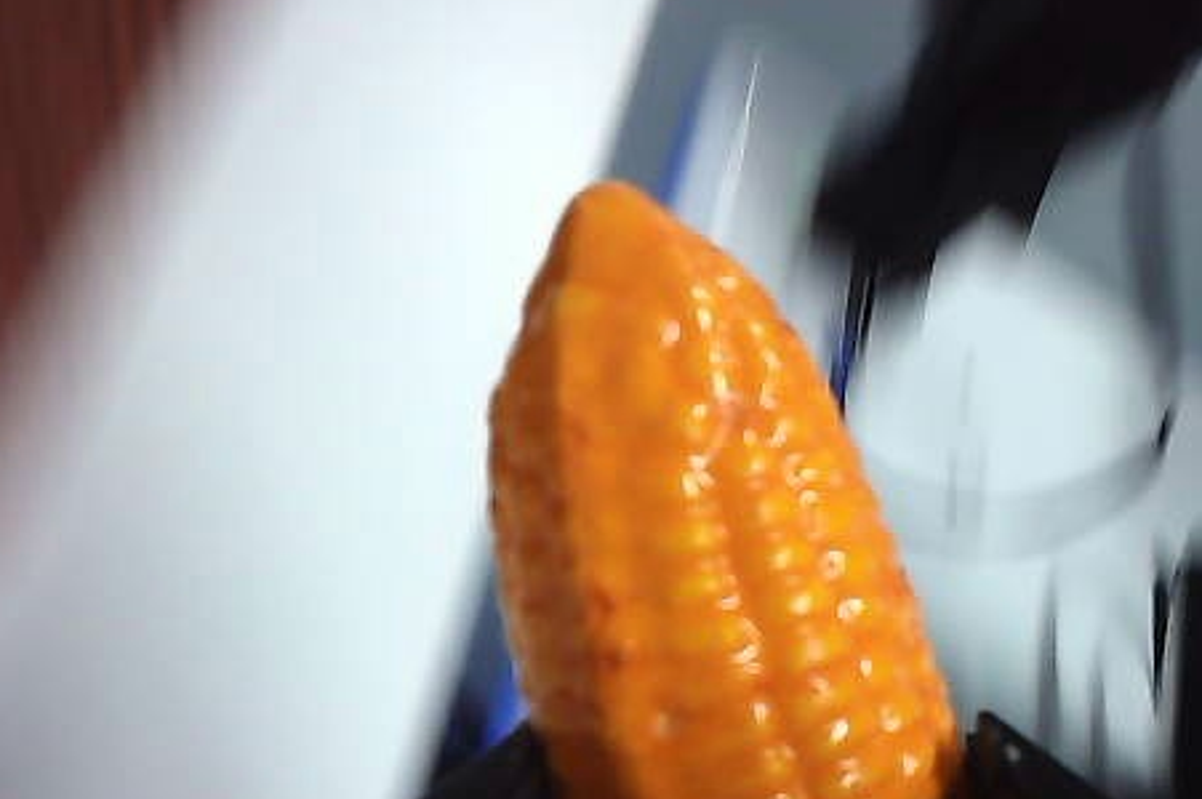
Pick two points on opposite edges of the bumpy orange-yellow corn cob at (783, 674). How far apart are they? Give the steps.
True span ≈ 3.9 cm
Edge pixels: (538, 729), (929, 642)
Span in pixels = sqrt((929 - 538)^2 + (729 - 642)^2) = 401 px
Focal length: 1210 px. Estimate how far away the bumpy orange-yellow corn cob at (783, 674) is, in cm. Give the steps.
Distance from the camera = focal length * true span / span in pixels = 1210 * 3.9 / 401 = 11.8 cm
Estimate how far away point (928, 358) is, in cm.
49.2
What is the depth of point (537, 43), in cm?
41.2
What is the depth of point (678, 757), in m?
0.108
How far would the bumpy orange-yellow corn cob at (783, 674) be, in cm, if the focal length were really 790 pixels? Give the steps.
Distance from the camera = focal length * true span / span in pixels = 790 * 3.9 / 401 = 7.7 cm
